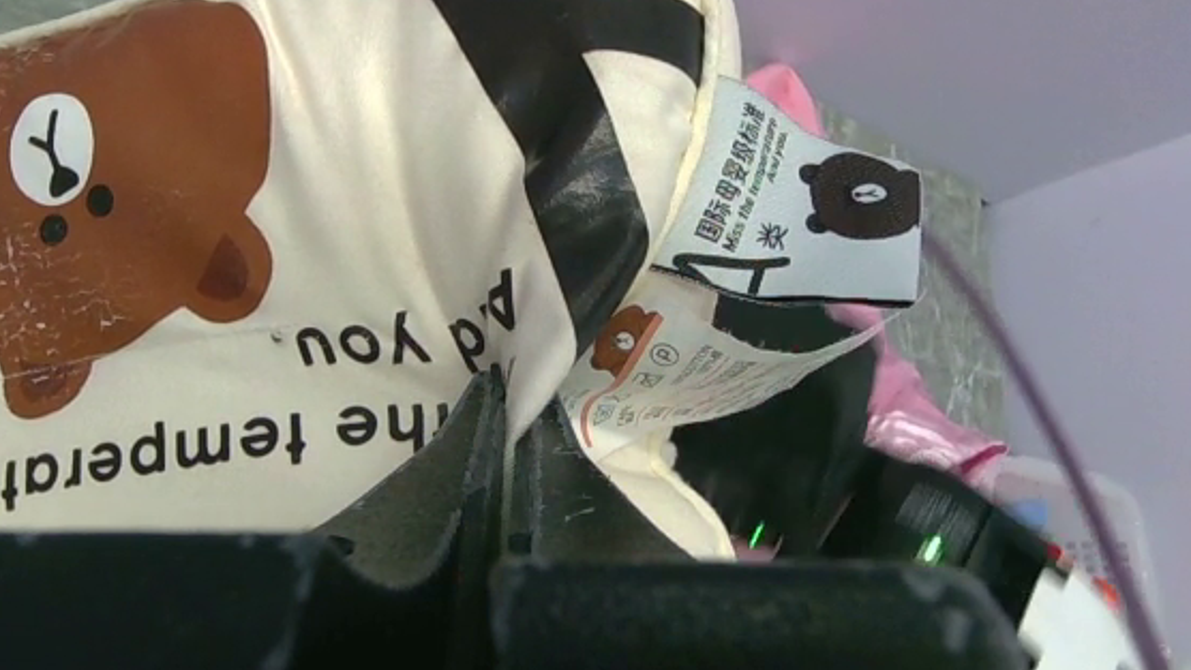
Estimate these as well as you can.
Quick check: width of the paper tag? Give it in centimeters. Use a full sentence.
The paper tag is approximately 4.3 centimetres in width.
camera to the paper tag distance pls
Give it in centimeters. Use a full sentence.
The depth of the paper tag is 14.9 centimetres.
